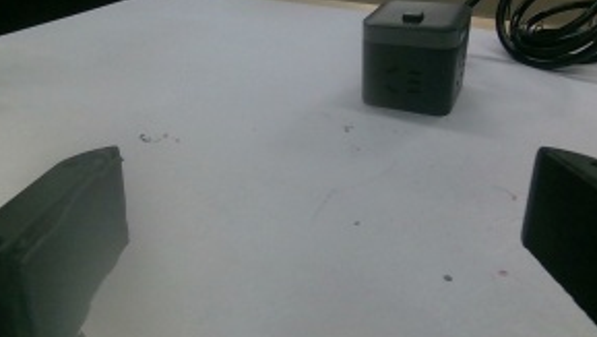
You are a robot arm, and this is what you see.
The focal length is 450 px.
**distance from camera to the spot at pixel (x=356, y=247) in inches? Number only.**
7.8

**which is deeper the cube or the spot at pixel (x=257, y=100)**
spot at pixel (x=257, y=100)

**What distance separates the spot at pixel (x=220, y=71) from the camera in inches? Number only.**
14.7

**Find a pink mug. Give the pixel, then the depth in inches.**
not in frame

